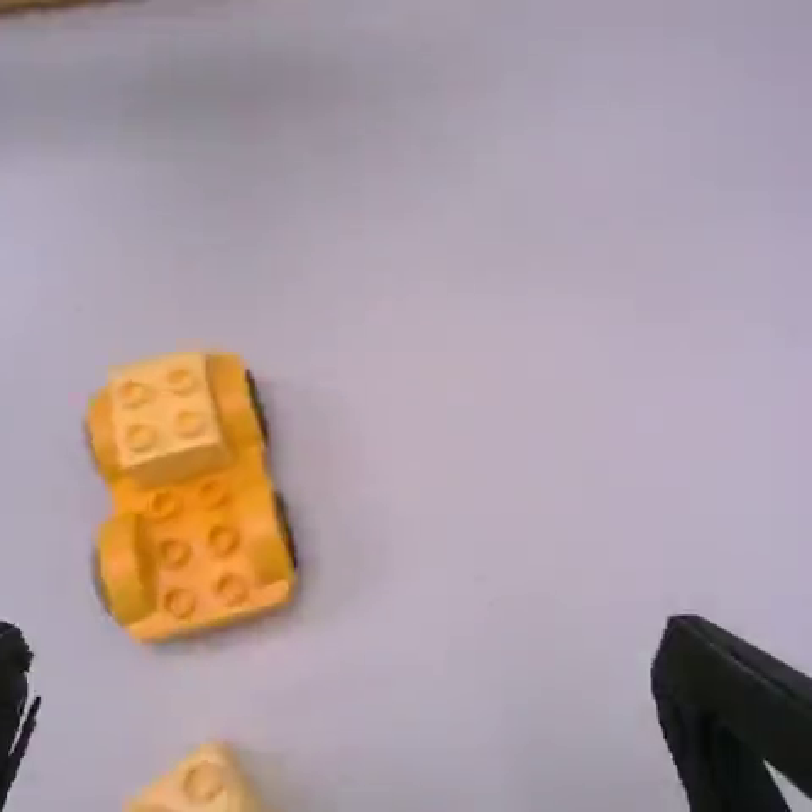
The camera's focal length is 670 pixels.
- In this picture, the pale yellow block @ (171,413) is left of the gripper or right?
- left
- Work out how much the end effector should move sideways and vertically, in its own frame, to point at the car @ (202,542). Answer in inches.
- left by 1.7 inches, then down by 2.1 inches
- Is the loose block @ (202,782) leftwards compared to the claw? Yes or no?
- yes
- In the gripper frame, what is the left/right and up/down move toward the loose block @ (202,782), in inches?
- left by 1.5 inches, then down by 3.7 inches
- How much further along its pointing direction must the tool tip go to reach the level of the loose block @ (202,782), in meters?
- 0.046 meters
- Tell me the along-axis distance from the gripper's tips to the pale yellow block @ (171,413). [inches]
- 4.6 inches
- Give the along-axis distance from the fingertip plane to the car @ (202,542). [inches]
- 3.9 inches
